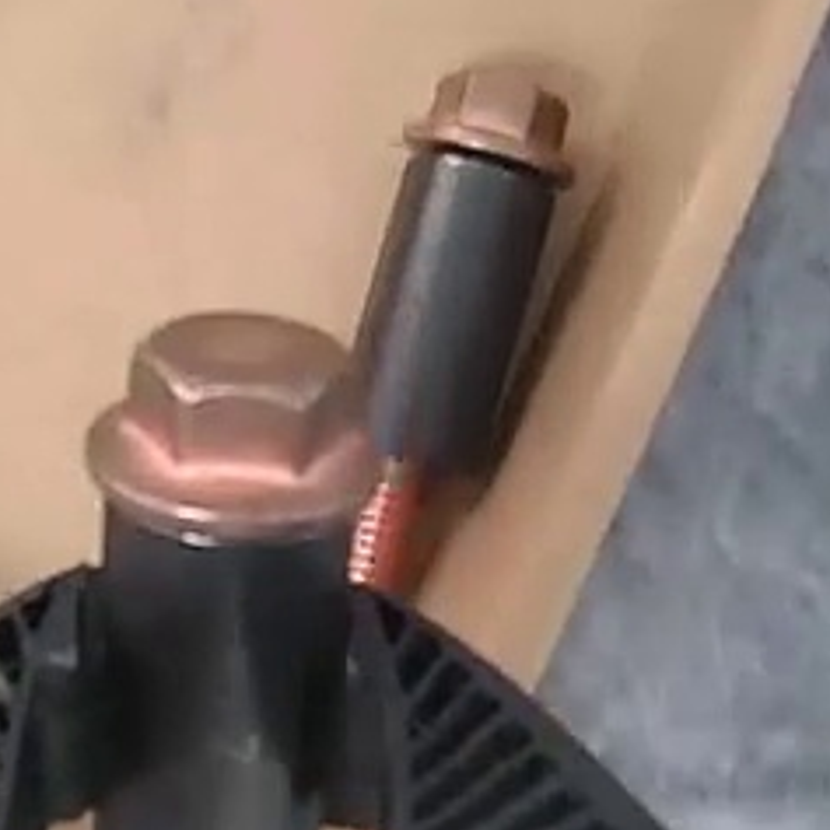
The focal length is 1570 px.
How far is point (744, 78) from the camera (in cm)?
18.2
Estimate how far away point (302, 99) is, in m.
0.20
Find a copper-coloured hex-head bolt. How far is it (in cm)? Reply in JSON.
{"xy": [488, 110], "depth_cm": 19.5}
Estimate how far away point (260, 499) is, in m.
0.11
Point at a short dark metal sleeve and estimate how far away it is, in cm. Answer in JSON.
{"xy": [225, 635], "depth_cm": 11.3}
